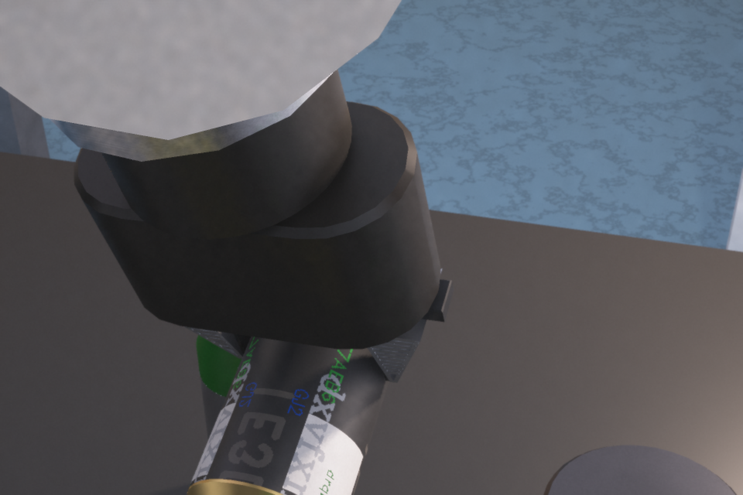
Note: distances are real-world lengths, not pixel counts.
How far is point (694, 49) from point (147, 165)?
116.19 inches

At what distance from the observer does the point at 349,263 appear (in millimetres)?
296

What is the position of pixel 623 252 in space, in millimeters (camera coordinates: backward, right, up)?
(-758, 177, -4)

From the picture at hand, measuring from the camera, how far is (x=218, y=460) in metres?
0.347

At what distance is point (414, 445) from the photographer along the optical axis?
0.600m

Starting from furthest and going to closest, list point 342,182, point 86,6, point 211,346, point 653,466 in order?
point 211,346 > point 653,466 > point 342,182 > point 86,6

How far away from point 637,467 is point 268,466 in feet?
0.513

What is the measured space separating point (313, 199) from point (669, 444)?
0.380m

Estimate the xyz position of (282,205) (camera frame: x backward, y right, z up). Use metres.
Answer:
(-0.282, -0.023, 0.011)

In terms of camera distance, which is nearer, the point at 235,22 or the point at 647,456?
the point at 235,22

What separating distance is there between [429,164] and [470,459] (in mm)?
1916

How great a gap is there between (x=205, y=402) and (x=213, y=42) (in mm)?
337

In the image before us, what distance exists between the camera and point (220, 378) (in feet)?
1.618

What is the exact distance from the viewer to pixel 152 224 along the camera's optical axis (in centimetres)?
29.2

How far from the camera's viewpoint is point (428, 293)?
328 mm

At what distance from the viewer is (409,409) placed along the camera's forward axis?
62.5 centimetres

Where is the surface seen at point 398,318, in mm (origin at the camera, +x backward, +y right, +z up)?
(-321, 8, -21)

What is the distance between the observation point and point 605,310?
2.303 feet

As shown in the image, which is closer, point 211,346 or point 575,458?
point 575,458

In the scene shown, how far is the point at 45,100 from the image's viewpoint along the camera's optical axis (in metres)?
0.190

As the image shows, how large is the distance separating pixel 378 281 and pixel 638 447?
17.4 cm

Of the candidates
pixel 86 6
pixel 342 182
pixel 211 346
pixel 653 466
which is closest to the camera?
pixel 86 6
